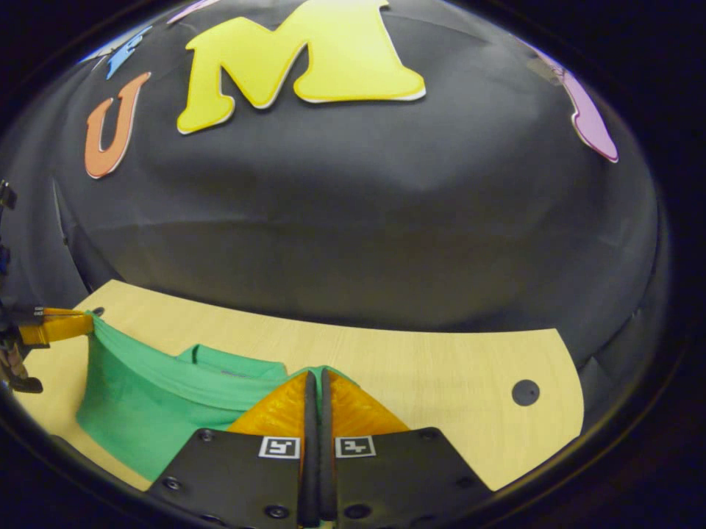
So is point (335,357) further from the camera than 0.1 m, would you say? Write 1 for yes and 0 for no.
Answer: 1
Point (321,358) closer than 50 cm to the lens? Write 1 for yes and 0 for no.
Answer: 1
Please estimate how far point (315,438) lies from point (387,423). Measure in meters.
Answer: Roughly 0.031 m.
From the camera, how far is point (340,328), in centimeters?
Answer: Depth: 35.5 cm.
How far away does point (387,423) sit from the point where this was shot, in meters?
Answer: About 0.076 m from the camera.
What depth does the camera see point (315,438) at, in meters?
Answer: The camera is 0.064 m from point (315,438).
